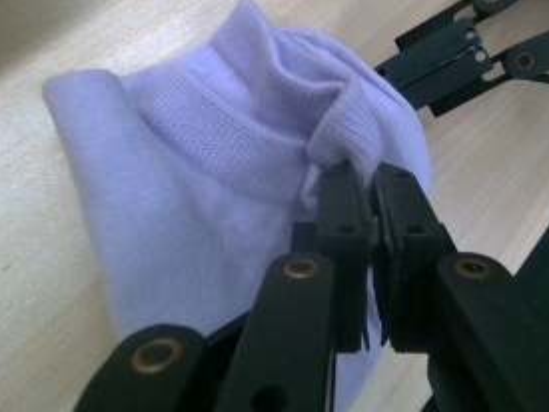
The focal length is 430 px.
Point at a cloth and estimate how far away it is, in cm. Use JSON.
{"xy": [202, 137], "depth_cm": 10.3}
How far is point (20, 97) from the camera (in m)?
0.110
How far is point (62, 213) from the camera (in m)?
0.112
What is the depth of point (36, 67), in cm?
11.2
